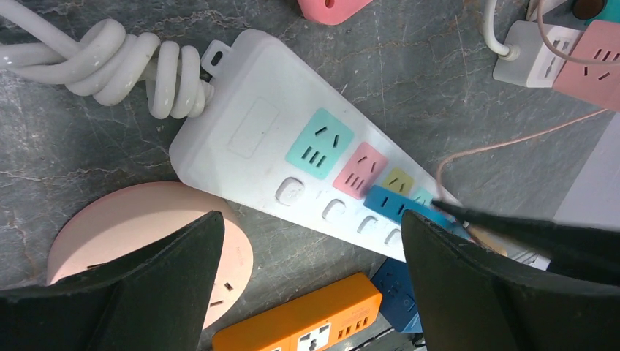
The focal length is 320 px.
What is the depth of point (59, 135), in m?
0.136
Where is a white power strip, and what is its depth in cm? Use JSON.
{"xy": [248, 131], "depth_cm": 14.9}
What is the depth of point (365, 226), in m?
0.237
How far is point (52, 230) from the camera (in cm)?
15.3
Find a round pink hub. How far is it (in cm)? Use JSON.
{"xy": [131, 219], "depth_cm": 14.2}
